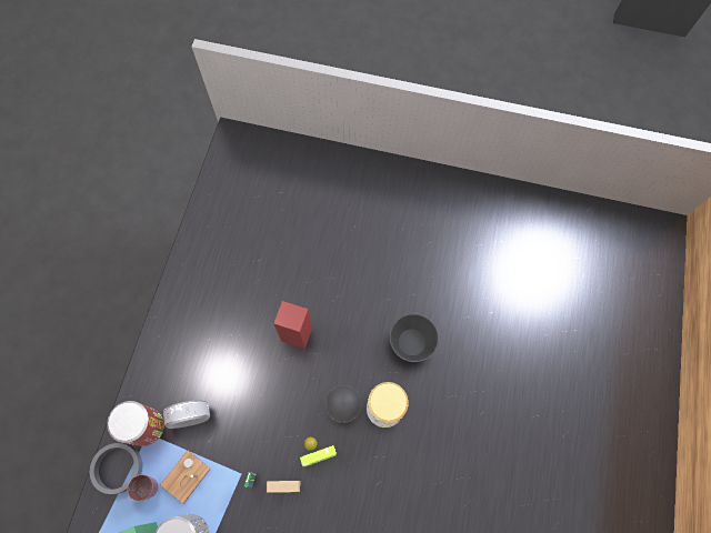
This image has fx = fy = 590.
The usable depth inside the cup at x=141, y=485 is 4.0 centimeters.
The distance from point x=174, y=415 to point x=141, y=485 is 16.1 centimeters.
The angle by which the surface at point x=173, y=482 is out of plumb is 89°.
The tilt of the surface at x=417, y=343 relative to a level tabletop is 0°.
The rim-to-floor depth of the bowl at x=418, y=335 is 4.2 centimeters.
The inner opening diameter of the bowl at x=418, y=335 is 9.6 centimeters.
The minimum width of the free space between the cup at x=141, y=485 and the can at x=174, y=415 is 9.1 centimeters.
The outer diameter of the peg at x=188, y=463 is 1.6 centimeters.
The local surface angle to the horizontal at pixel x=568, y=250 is 0°.
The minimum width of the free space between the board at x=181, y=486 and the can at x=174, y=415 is 4.5 centimeters.
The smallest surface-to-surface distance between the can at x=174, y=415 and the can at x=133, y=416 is 1.2 centimeters.
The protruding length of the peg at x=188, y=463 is 0.8 centimeters.
